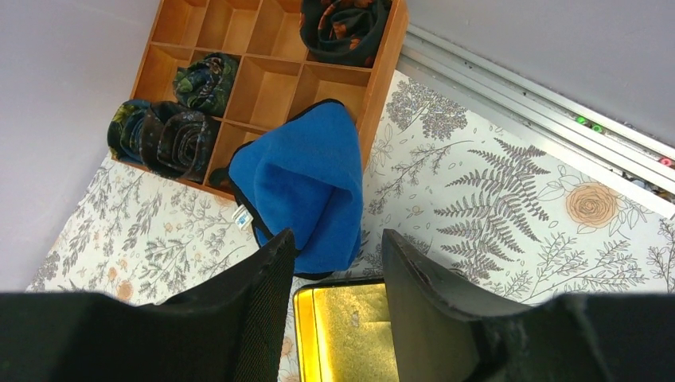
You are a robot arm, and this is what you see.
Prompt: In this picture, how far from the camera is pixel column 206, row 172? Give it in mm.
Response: I'd estimate 410 mm.

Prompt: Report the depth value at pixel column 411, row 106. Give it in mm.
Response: Pixel column 411, row 106 sits about 385 mm away.

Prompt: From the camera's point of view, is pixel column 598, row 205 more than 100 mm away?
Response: Yes.

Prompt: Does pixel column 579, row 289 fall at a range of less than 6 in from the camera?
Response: No.

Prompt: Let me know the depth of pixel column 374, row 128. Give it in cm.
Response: 38.8 cm from the camera.

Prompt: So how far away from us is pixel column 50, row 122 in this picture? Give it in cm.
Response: About 47.1 cm.

